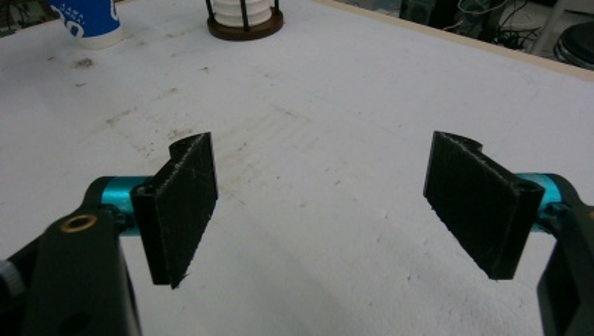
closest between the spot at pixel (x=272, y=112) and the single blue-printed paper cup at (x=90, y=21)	the spot at pixel (x=272, y=112)
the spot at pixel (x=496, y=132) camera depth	257 millimeters
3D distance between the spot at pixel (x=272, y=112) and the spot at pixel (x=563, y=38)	1032 millimeters
